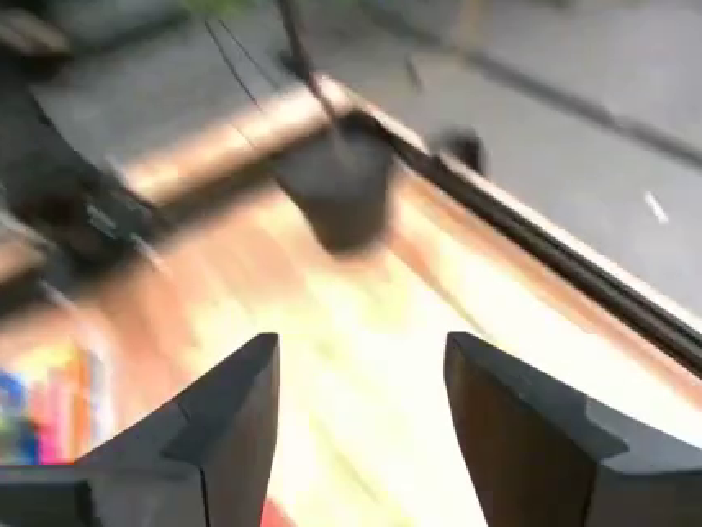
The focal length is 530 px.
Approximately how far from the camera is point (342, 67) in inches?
111.31

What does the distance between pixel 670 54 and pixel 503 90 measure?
28.34 inches

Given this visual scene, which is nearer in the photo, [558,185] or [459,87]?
[558,185]

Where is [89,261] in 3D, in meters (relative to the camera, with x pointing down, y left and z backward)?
(-0.003, 0.295, -0.581)

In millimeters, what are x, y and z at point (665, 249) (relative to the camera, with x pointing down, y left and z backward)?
(-41, -916, -1605)

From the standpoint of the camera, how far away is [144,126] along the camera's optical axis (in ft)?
8.74

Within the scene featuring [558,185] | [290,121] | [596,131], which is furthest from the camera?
[596,131]

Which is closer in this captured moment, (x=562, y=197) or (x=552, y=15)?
(x=562, y=197)

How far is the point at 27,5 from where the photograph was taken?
0.801 ft

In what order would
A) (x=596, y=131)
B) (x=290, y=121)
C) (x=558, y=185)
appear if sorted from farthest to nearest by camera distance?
(x=596, y=131) → (x=558, y=185) → (x=290, y=121)

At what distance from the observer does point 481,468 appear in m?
0.09

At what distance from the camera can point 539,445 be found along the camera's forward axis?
7.2cm

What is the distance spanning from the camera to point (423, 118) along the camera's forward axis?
2327 mm

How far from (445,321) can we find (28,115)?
44.7cm

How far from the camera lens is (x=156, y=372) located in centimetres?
48.9

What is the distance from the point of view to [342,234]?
0.52m

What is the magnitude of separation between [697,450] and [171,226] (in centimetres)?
62.0

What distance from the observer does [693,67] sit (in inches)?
88.88

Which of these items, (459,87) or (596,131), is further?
(459,87)

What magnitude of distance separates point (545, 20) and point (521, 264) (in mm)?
2753

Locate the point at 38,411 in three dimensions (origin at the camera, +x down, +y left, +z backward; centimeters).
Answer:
(12.5, 26.5, -43.3)

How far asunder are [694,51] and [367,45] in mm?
1547

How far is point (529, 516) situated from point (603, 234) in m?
1.78
